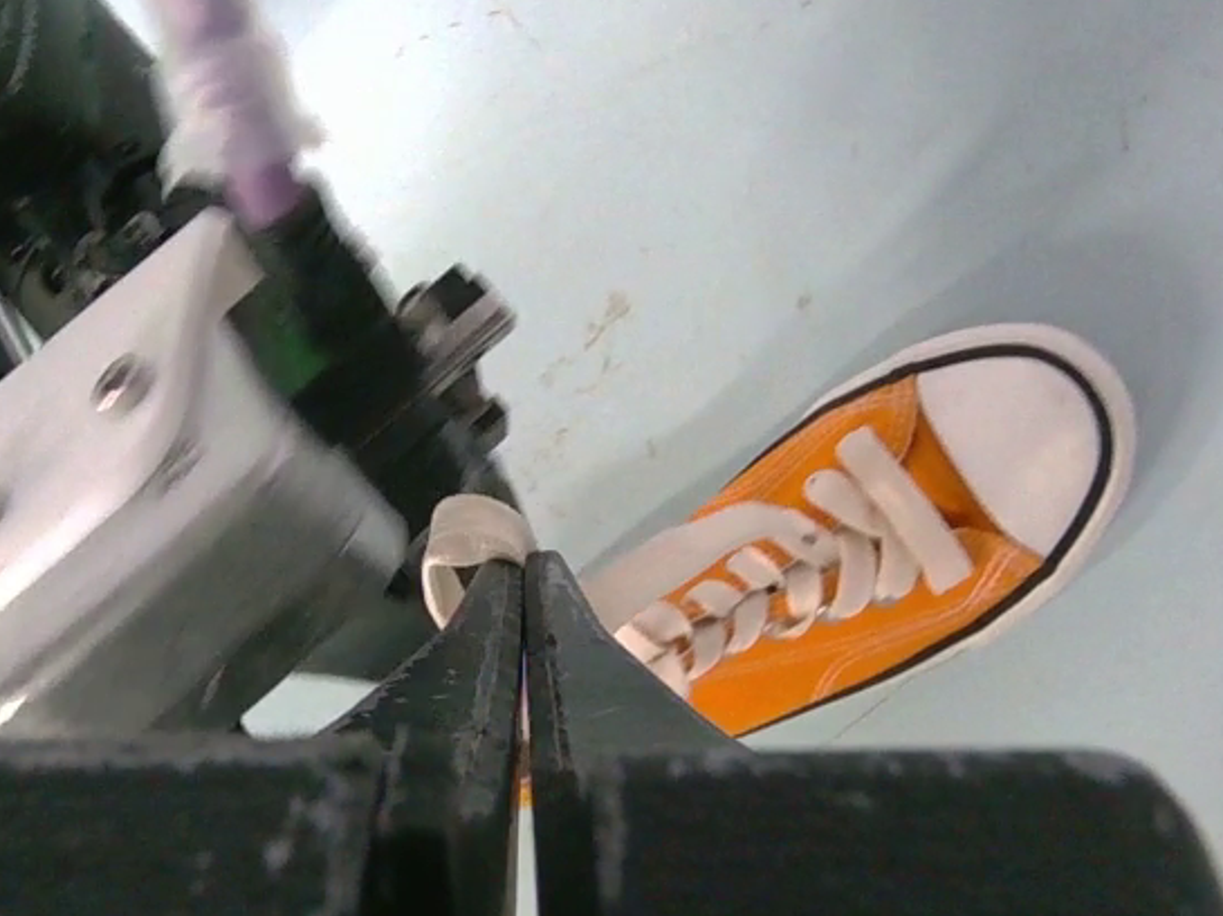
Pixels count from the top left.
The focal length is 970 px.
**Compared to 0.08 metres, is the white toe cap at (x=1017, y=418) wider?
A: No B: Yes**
A

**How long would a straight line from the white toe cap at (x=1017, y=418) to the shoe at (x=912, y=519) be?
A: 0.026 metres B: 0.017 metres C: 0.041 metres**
C

